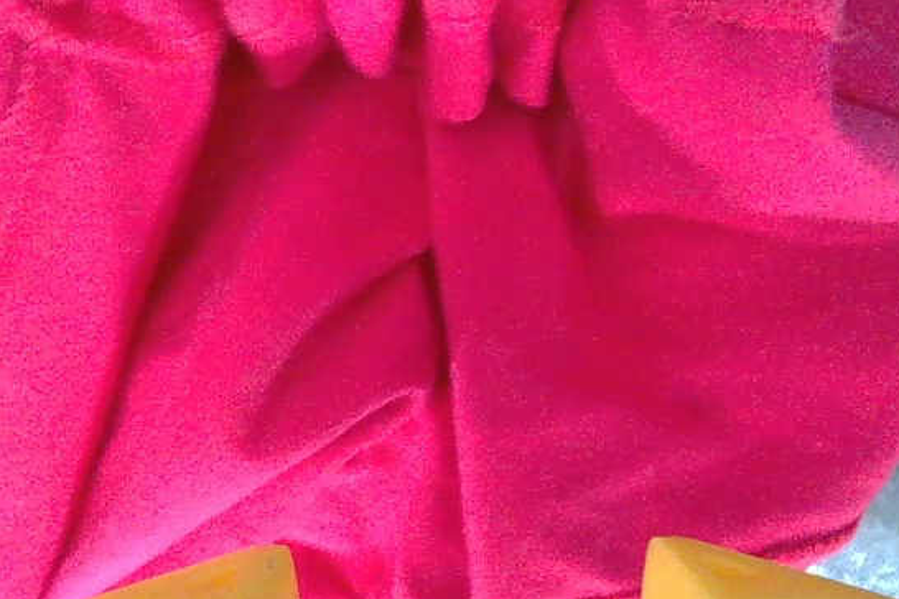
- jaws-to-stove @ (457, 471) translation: Stove not visible.
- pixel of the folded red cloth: (479, 295)
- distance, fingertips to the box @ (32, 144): No box visible.
